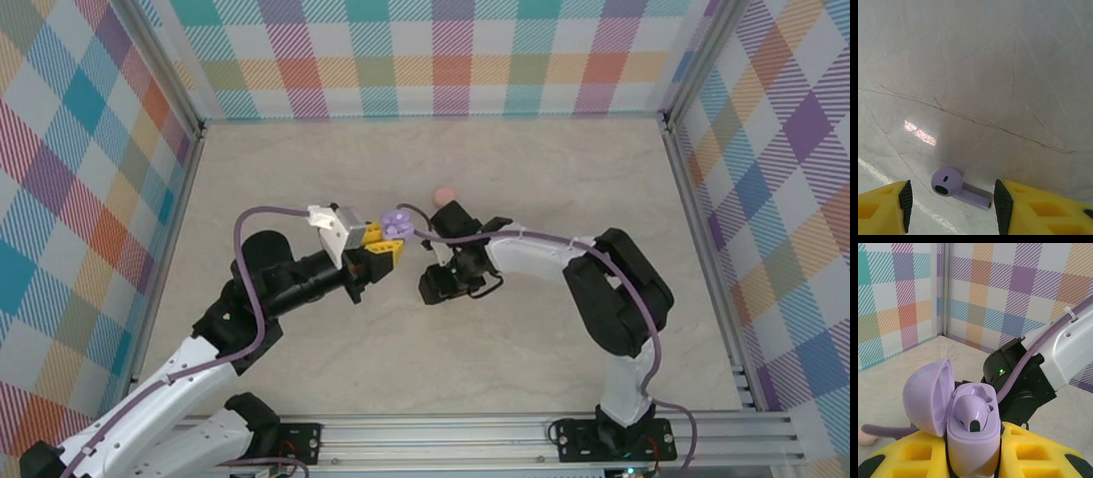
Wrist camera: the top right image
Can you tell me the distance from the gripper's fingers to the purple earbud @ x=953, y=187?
0.1 inches, roughly.
